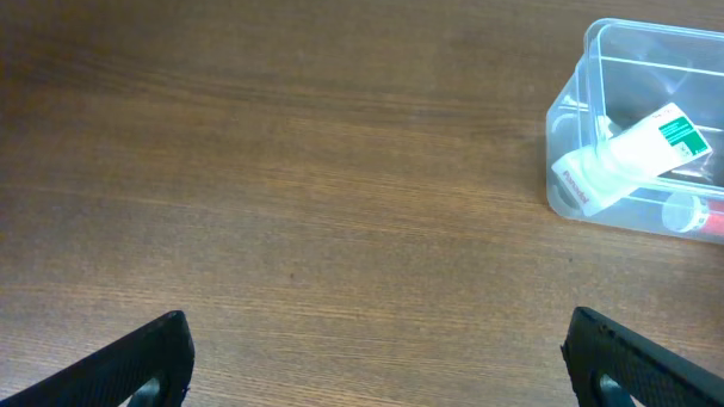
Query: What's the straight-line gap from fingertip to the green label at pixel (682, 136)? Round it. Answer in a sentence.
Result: Measured from the fingertips, the green label at pixel (682, 136) is 12 in away.
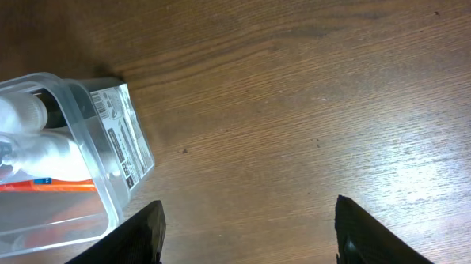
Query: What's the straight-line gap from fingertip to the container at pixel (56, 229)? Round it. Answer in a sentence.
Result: Measured from the fingertips, the container at pixel (56, 229) is 10 in away.
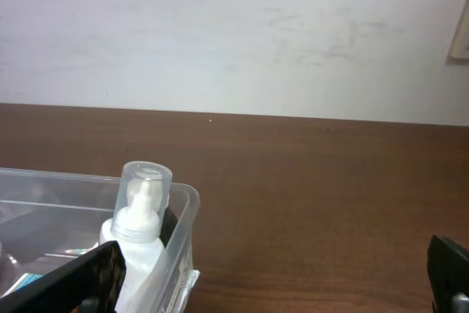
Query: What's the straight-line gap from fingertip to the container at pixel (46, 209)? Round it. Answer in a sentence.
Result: Measured from the fingertips, the container at pixel (46, 209) is 10 in away.
